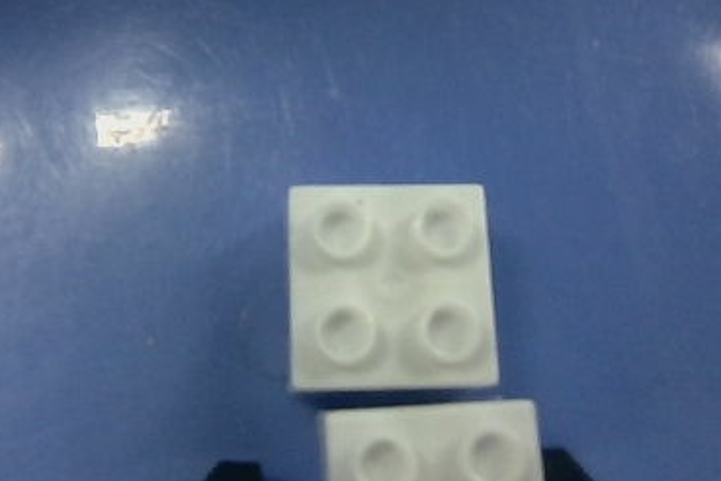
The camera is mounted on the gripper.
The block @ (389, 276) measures 1.2 inches across.
